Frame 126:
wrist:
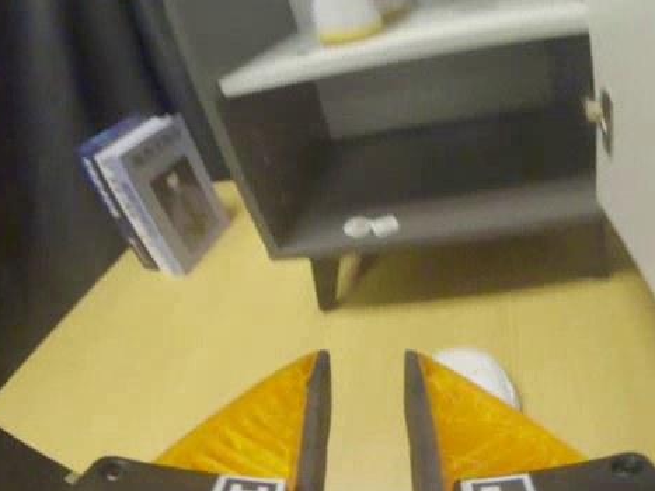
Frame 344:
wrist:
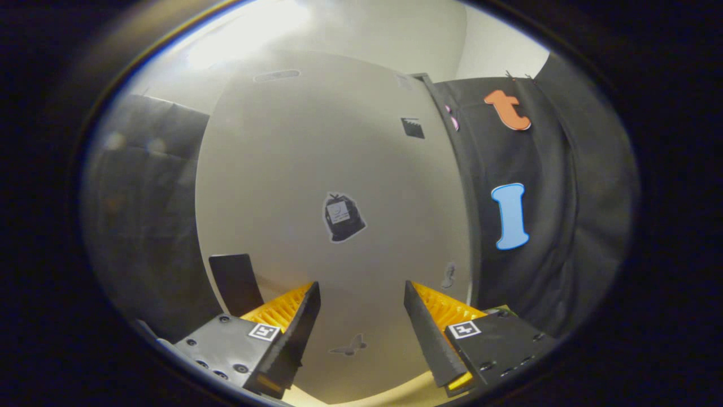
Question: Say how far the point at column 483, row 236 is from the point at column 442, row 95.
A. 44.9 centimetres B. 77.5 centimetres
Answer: B

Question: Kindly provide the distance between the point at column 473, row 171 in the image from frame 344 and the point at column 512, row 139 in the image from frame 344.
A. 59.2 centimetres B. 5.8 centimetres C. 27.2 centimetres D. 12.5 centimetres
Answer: C

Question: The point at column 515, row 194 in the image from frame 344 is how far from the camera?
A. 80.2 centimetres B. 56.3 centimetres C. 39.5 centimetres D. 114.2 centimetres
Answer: B

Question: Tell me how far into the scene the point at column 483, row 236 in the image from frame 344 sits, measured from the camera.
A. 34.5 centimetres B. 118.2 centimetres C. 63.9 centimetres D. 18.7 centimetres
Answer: C

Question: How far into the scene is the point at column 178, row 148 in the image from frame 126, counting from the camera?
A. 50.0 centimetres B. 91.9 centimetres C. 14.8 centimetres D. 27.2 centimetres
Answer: D

